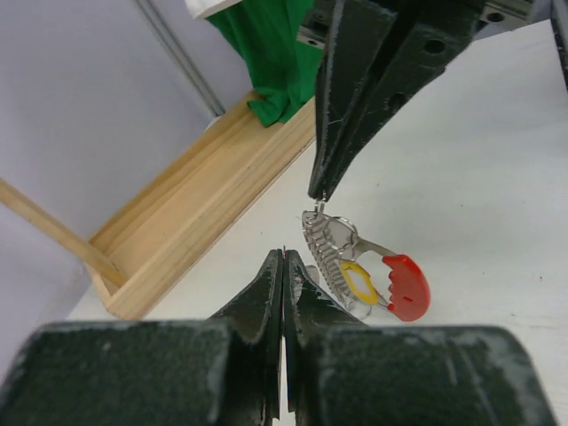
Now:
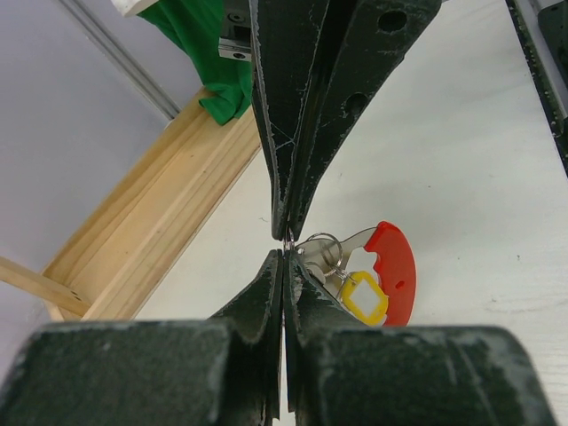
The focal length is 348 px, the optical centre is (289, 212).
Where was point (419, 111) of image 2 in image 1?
[459, 134]
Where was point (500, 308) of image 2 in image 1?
[518, 322]
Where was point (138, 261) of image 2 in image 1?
[178, 241]
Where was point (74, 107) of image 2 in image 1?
[133, 95]
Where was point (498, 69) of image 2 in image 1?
[541, 104]
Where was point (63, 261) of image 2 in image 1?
[105, 234]
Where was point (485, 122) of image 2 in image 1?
[523, 152]
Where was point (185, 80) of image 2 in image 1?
[235, 81]
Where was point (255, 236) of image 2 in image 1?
[286, 231]
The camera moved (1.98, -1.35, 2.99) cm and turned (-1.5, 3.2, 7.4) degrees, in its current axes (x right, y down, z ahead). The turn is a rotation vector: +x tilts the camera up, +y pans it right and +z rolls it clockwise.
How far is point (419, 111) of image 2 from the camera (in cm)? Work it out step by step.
Match in image 1: (459, 134)
Lens distortion: small
Without the rotation = (459, 134) rotated by (1.5, -3.2, -7.4) degrees = (425, 107)
Disparity in x = 425 − 419 = 6 px, too small to triangulate
Estimated depth ≈ 41.1 cm
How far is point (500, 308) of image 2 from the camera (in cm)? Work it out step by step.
Match in image 1: (518, 322)
Lens distortion: small
Without the rotation = (518, 322) rotated by (1.5, -3.2, -7.4) degrees = (501, 281)
Disparity in y = 281 − 308 = -27 px
Pixels from centre = 281 − 212 = 69 px
Depth = (focal length × move down − pixels from centre × move ahead) ÷ disparity = (348 × (-1.35) − 69 × 2.99) ÷ (-27) = (-469.8 − 206.31) ÷ (-27) = -676.11 ÷ (-27) = 25.0 cm
